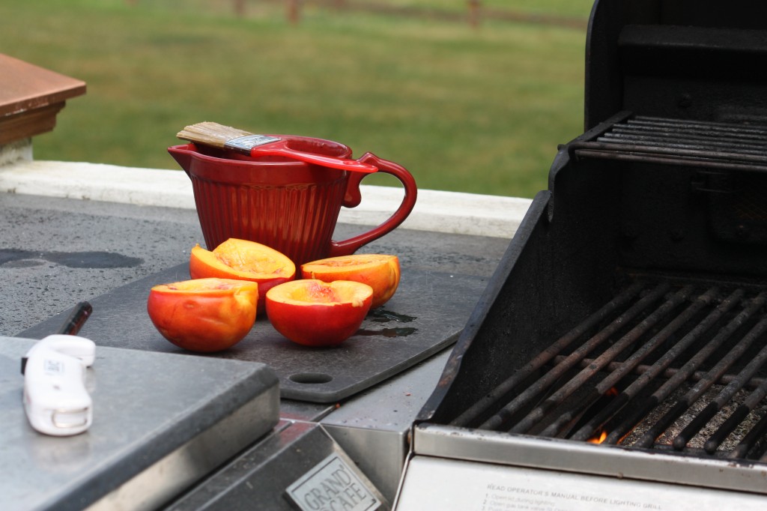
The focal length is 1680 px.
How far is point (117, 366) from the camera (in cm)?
102.2
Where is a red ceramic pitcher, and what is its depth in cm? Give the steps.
Position in the image: (283, 197)
Edges: (193, 188), (412, 209)
Apparent span = √((412 - 193)² + (209 - 188)²) = 220 px
Actual span ≈ 15.8 cm
Depth = focal length · actual span / apparent span = 1680 · 15.8 / 220 = 120.7 cm
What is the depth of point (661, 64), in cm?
141.5
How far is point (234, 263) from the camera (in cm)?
118.1
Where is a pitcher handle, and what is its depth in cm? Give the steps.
Position in the image: (357, 198)
Edges: (345, 255), (398, 165)
Apparent span = √((398 - 345)² + (255 - 165)²) = 104 px
Actual span ≈ 7.9 cm
Depth = focal length · actual span / apparent span = 1680 · 7.9 / 104 = 127.6 cm
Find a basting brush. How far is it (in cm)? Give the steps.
Position in the image: (262, 146)
Edges: (181, 130), (377, 168)
Apparent span = √((377 - 181)² + (168 - 130)²) = 200 px
Actual span ≈ 14.6 cm
Depth = focal length · actual span / apparent span = 1680 · 14.6 / 200 = 122.6 cm
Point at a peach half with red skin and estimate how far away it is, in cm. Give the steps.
Position in the image: (204, 312)
Edges: (149, 314), (255, 311)
Apparent span = √((255 - 149)² + (314 - 311)²) = 106 px
Actual span ≈ 7.0 cm
Depth = focal length · actual span / apparent span = 1680 · 7.0 / 106 = 110.9 cm
